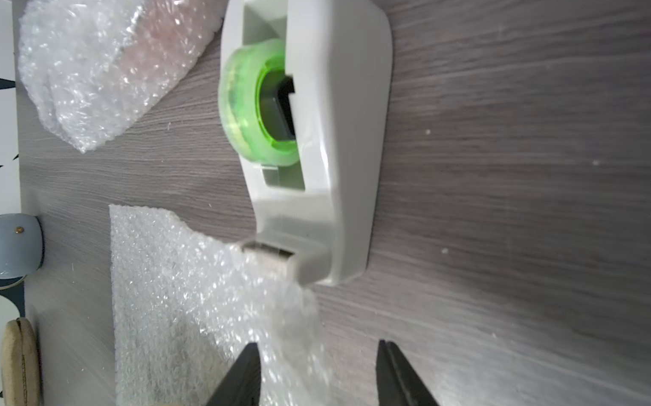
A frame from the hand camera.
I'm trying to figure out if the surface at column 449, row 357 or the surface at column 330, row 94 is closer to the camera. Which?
surface at column 330, row 94
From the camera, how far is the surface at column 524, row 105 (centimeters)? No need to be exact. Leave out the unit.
10
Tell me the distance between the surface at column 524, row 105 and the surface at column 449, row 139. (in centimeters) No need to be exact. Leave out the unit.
3
